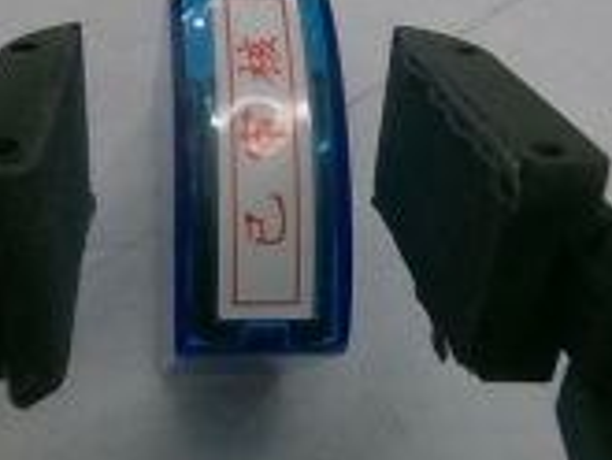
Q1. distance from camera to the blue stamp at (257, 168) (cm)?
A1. 8.5 cm

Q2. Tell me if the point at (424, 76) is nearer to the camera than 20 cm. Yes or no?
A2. yes

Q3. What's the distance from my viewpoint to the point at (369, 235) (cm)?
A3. 14.6 cm

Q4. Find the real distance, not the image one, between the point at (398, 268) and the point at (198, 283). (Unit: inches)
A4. 2.6 in

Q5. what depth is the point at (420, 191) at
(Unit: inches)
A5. 4.0 in

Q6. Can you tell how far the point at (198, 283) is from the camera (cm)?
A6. 8.5 cm

